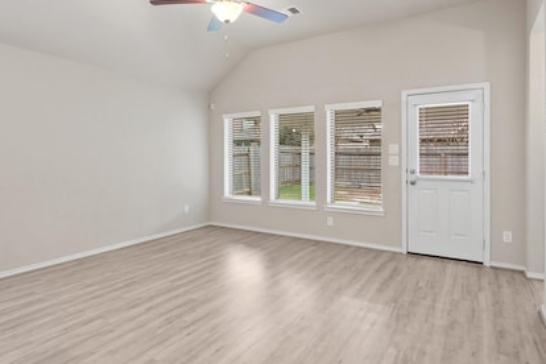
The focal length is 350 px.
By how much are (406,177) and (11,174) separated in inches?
190

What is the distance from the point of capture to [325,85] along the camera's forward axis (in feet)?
17.5

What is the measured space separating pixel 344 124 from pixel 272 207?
184 centimetres

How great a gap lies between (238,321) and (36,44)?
3.79m

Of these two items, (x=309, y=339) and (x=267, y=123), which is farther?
(x=267, y=123)

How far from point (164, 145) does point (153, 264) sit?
219 cm

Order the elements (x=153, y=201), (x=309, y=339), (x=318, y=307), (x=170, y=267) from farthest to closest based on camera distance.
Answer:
1. (x=153, y=201)
2. (x=170, y=267)
3. (x=318, y=307)
4. (x=309, y=339)

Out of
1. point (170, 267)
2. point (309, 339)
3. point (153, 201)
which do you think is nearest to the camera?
point (309, 339)

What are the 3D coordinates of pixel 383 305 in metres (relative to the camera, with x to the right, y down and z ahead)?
(0.96, 1.08, 3.24)

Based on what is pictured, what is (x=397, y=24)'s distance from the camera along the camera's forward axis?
468 centimetres

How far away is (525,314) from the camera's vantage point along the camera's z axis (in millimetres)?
3074

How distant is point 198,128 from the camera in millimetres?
6438

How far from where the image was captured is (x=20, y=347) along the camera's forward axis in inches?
97.2

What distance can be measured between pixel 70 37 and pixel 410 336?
182 inches

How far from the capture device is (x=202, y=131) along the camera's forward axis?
6525 mm

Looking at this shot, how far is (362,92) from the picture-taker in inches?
198

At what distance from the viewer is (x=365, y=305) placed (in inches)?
127

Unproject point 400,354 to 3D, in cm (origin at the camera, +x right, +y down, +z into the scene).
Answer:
(84, 114, 247)

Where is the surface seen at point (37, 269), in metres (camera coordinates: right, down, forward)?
(-2.79, 1.02, 4.12)

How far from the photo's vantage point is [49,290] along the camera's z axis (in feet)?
11.5

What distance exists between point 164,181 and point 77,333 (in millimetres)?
3364

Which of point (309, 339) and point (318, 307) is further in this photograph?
point (318, 307)

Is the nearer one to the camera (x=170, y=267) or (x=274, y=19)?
(x=274, y=19)
